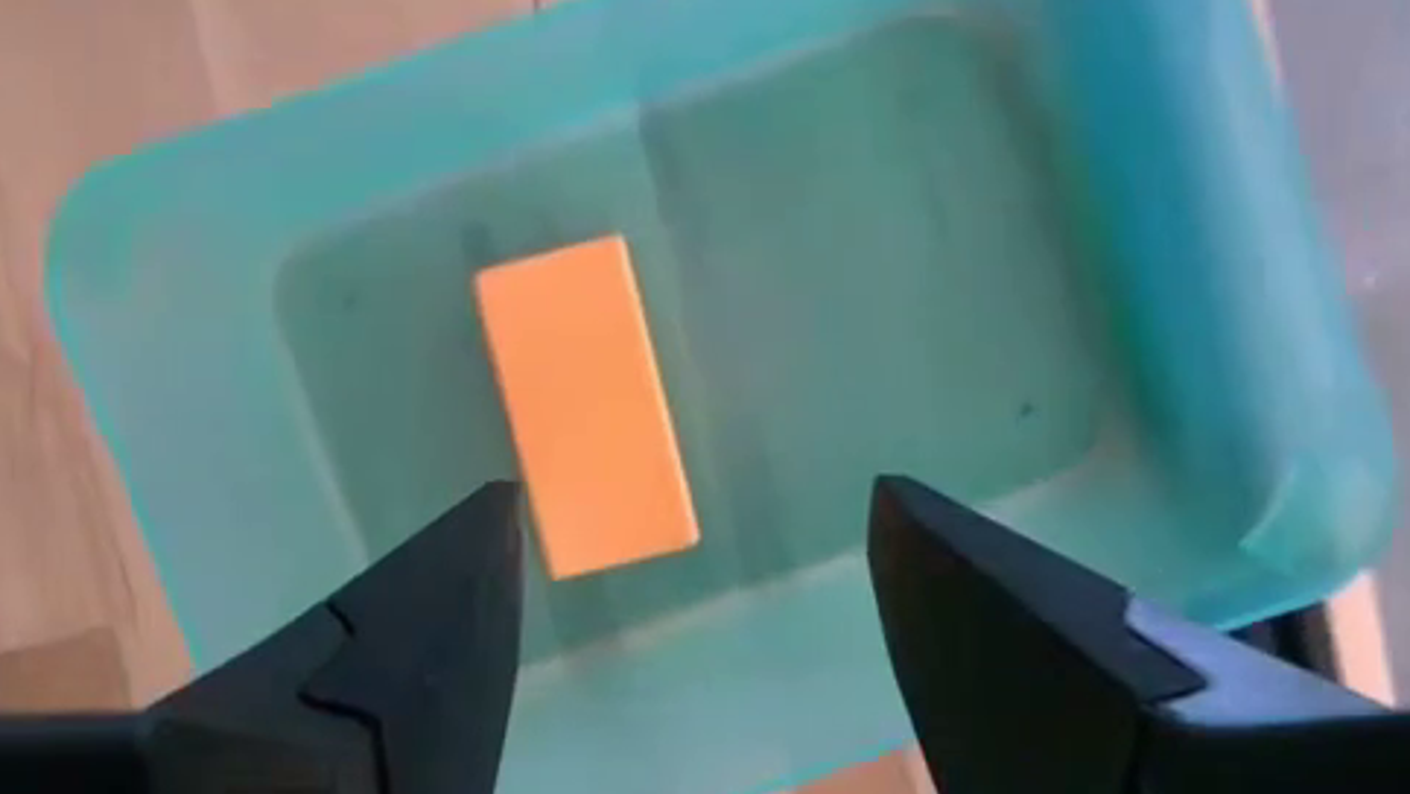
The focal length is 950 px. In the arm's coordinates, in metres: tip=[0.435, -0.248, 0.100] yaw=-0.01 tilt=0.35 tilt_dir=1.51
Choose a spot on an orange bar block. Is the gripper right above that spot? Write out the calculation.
Orange bar block: pixel (585, 401)
Where the gripper would land: (668, 449)
Error right in the picture ≈ -0.016 m
Error up in the picture ≈ 0.009 m
Picture right, in the arm's axes = (cos(yaw), sin(yaw)) = (cos(-0.01), sin(-0.01)) = (1.000, -0.010)
Picture up, in the arm's axes = (-sin(yaw), cos(yaw)) = (0.010, 1.000)
Move = error right × picture right + error up × picture up = -0.016 × (1.000, -0.010) + 0.009 × (0.010, 1.000) = (-0.016, 0.009) m
Target = tip + move = (0.435, -0.248) + (-0.016, 0.009) = (0.419, -0.239) m
Distance to move = √((-0.016)² + 0.009²) = 0.018 m
Lined up (within 0.02 m)? 0.018 < 0.02, so yes
